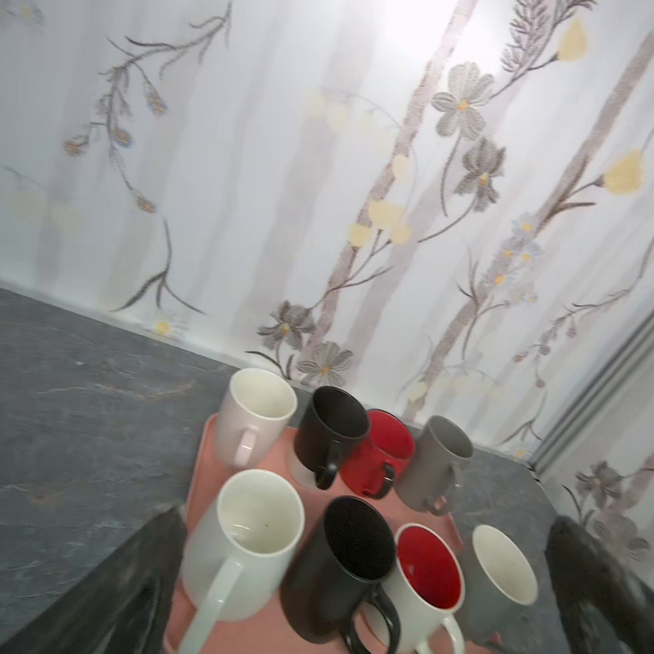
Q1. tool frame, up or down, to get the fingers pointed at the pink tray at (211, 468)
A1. down

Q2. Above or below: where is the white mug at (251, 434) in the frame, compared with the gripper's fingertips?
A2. above

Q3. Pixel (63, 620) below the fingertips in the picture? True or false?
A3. true

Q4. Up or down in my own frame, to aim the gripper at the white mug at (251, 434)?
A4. down

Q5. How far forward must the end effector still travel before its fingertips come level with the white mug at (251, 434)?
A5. 23 centimetres

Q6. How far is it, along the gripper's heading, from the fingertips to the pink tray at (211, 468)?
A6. 26 centimetres

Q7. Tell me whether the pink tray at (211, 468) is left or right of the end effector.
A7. left

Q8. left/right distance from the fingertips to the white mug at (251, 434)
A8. left: 11 centimetres

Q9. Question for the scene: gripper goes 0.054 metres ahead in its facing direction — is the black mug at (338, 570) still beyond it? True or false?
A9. true

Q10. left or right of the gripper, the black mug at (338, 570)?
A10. left

